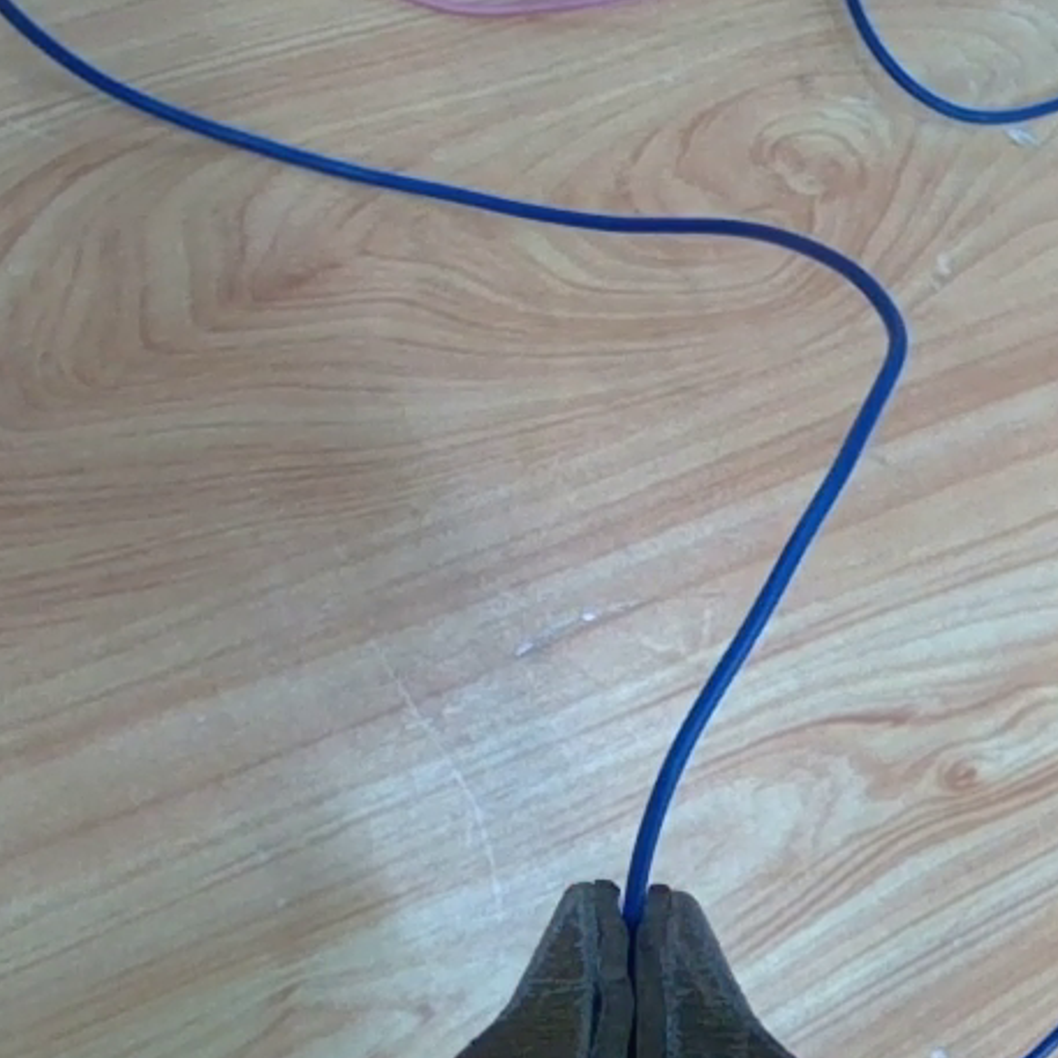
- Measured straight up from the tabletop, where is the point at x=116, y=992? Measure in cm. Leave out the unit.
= 0.0
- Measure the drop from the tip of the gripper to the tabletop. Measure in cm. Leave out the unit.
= 5.0
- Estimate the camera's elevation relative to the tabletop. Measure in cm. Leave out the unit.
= 18.7
